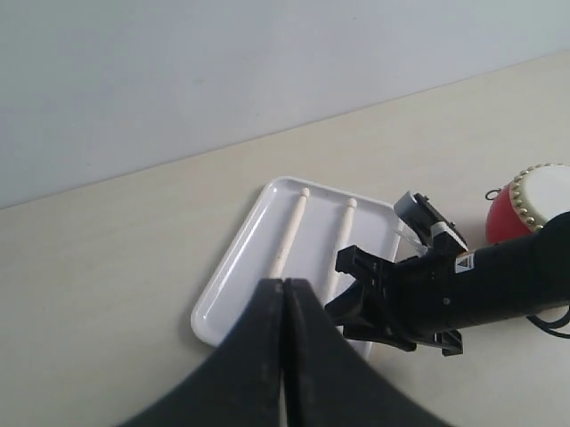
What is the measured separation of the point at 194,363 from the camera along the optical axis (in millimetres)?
466

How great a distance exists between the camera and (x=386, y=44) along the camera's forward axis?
0.676m

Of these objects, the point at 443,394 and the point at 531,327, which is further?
the point at 531,327

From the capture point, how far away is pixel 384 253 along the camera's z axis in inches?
21.61

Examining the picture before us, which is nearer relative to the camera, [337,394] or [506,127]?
[337,394]

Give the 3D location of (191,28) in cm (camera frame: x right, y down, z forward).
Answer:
(-11.2, -20.0, 53.6)

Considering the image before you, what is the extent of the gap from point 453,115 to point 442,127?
0.140ft

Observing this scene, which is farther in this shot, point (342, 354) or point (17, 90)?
point (17, 90)

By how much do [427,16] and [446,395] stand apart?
52.3 cm

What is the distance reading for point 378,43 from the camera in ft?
2.189

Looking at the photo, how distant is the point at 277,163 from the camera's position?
67.0 centimetres

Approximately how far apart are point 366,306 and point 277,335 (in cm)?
29.2

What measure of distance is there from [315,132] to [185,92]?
224 mm

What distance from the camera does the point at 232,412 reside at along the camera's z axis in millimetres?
61

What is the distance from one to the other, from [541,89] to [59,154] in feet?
2.591

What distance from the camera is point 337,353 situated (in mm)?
80

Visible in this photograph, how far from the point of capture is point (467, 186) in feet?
2.055

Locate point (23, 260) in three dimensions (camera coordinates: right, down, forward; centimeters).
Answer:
(-32.8, 8.4, 56.1)

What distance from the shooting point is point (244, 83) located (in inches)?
24.68

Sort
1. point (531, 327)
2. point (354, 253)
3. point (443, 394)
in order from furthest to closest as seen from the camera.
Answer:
point (531, 327) → point (443, 394) → point (354, 253)

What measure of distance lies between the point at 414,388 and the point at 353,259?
17.7 cm

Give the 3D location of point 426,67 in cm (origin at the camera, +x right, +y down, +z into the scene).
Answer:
(24.2, -21.4, 74.7)

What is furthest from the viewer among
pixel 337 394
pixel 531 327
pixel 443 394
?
pixel 531 327
